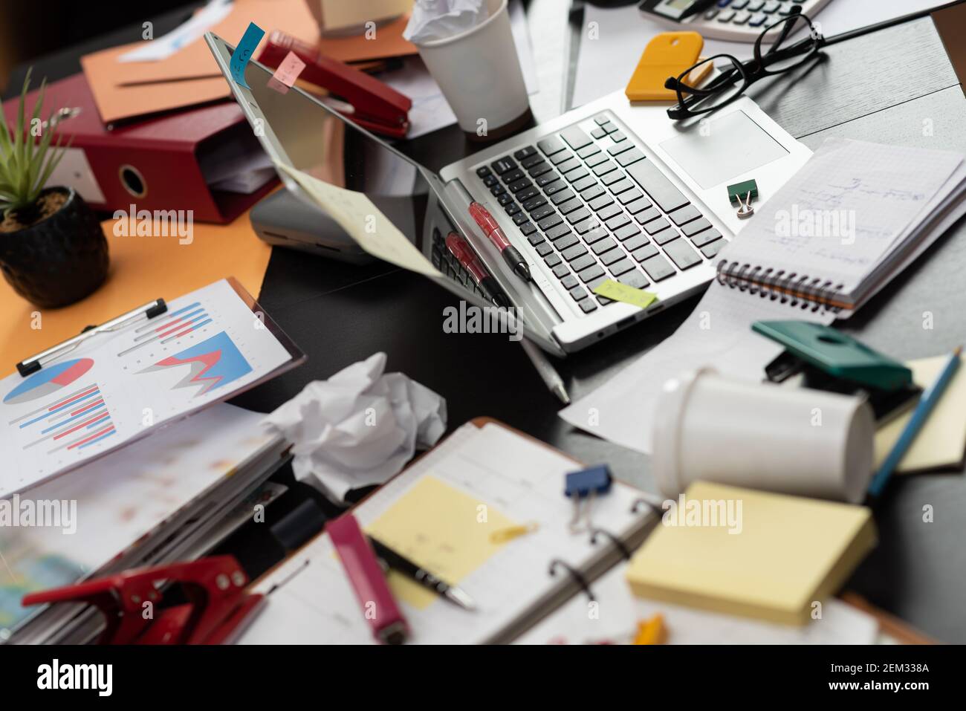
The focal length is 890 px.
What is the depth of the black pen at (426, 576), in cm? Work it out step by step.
Edge pixels: (372, 548), (474, 609)
Physical size across the line of sight ≈ 8.8 cm
Apparent size = √((474 - 372)² + (609 - 548)²) = 119 px
Distance from the camera = focal length · physical size / apparent size = 890 · 8.8 / 119 = 65.8 cm
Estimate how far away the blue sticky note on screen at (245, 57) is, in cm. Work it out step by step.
Edge pixels: (254, 23), (236, 83)
Physical size across the line of sight ≈ 7.2 cm
Apparent size = √((254 - 236)² + (83 - 23)²) = 63 px
Distance from the camera = focal length · physical size / apparent size = 890 · 7.2 / 63 = 101.7 cm
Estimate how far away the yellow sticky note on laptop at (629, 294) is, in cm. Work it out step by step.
Edge pixels: (598, 285), (654, 303)
Physical size across the line of sight ≈ 5.7 cm
Apparent size = √((654 - 598)² + (303 - 285)²) = 59 px
Distance from the camera = focal length · physical size / apparent size = 890 · 5.7 / 59 = 86.0 cm
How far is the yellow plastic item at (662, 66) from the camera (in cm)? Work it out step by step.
Edge pixels: (634, 67), (712, 67)
Physical size across the line of sight ≈ 10.0 cm
Apparent size = 712 - 634 = 78 px
Distance from the camera = focal length · physical size / apparent size = 890 · 10.0 / 78 = 114.1 cm
